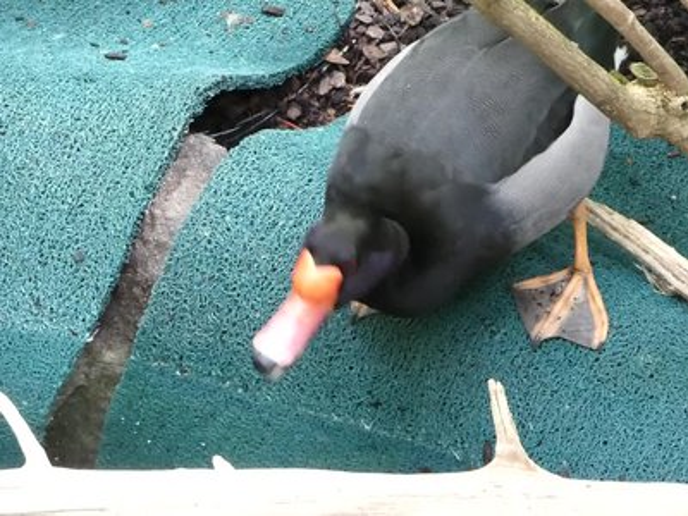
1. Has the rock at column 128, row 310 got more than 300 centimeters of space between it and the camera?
Nope
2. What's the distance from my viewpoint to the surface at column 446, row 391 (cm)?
Approx. 110 centimeters
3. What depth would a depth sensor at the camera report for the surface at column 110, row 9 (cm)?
Approx. 130 centimeters
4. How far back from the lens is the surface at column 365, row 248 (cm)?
Approx. 101 centimeters
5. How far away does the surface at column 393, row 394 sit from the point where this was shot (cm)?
Approx. 110 centimeters
